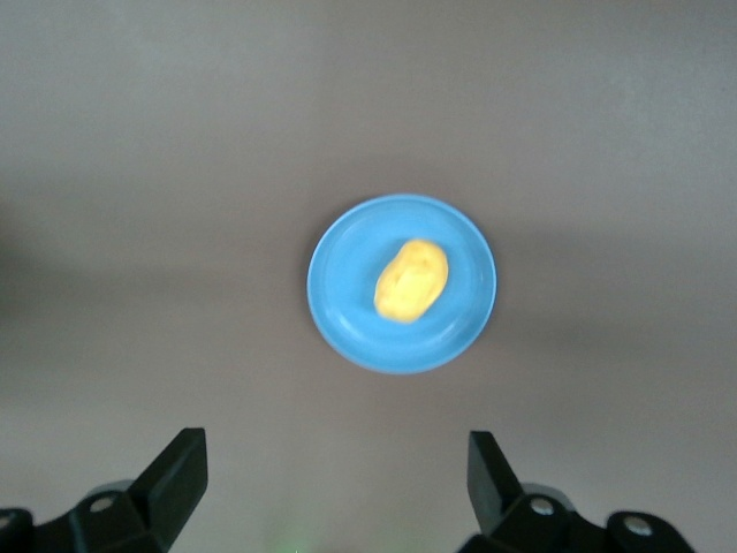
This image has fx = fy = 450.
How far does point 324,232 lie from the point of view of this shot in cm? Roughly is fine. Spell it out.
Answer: forty-eight centimetres
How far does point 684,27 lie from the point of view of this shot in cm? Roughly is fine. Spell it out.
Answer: forty-one centimetres
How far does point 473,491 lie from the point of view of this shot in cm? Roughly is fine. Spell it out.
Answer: fourteen centimetres
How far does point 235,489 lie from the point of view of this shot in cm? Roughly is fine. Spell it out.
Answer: fifty-nine centimetres
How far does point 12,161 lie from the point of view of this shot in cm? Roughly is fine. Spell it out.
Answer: forty-six centimetres
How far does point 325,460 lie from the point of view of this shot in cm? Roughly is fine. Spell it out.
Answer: fifty-seven centimetres
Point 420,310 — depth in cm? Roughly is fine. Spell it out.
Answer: forty-six centimetres
